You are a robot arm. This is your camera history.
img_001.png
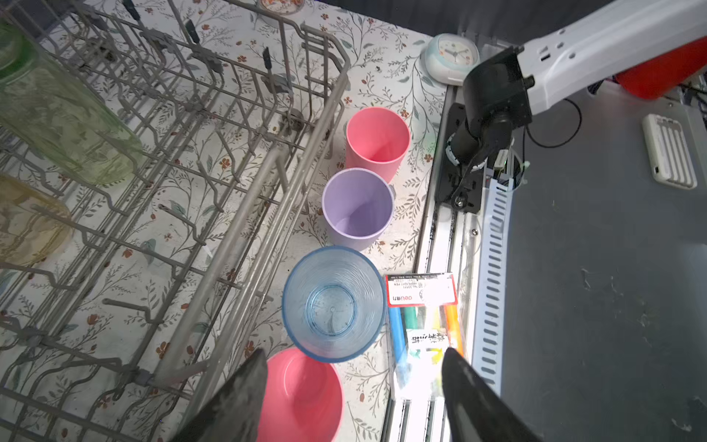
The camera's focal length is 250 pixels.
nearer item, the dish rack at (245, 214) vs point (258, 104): the dish rack at (245, 214)
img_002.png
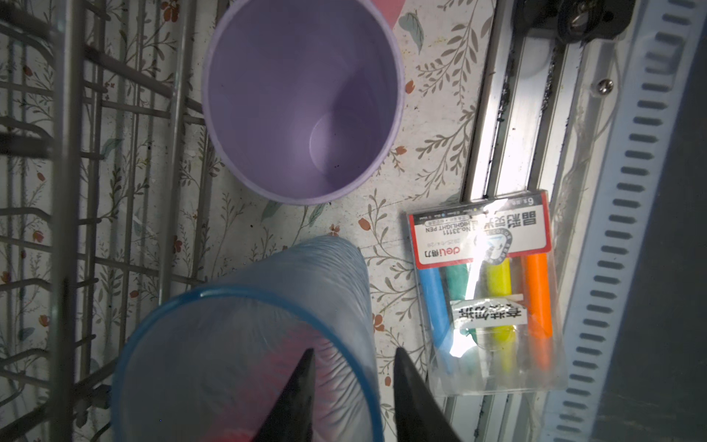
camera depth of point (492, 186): 0.191m
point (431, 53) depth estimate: 0.184m
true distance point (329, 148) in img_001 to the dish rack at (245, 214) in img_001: 0.286m
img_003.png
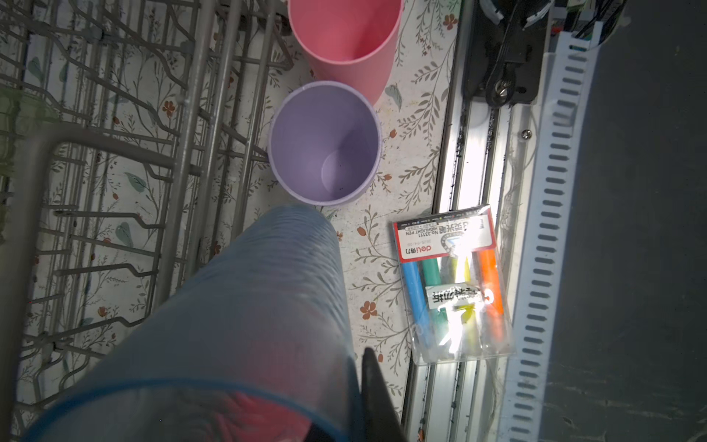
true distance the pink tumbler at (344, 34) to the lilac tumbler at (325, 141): 0.096m
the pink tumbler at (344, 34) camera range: 0.238m
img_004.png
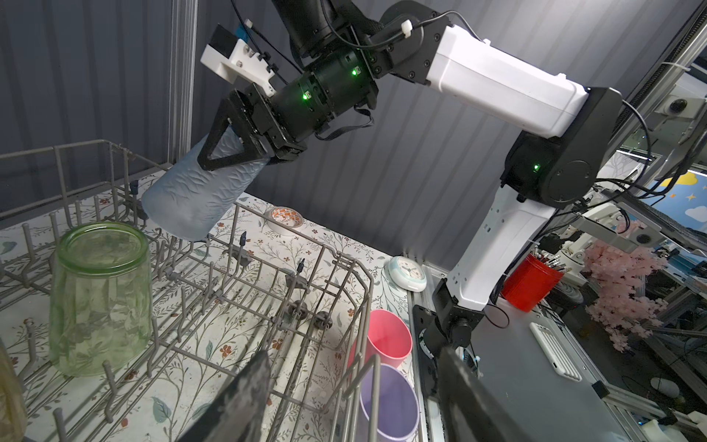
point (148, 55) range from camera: 0.545m
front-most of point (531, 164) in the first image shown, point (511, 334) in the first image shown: point (511, 334) in the first image shown
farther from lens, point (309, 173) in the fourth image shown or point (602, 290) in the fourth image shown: point (602, 290) in the fourth image shown
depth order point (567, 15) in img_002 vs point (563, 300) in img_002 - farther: point (563, 300) in img_002
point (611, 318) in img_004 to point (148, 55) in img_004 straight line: 3.563m
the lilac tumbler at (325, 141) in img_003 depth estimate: 0.244m
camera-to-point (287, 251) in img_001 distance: 0.345m
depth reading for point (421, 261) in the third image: 0.246m
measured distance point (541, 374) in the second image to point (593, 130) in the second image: 0.169m
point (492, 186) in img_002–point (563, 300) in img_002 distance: 0.101m
